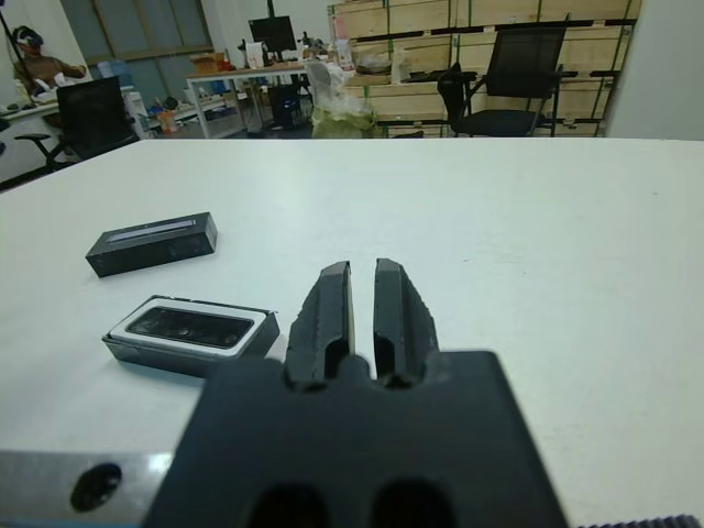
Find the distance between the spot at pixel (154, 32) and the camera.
Approx. 368 centimeters.
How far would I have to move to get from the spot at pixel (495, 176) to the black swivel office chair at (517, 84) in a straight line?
Approx. 204 centimeters.
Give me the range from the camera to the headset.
Approx. 265 centimeters.
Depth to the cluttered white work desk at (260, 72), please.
Approx. 284 centimeters.
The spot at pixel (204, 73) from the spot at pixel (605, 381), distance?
Approx. 403 centimeters.
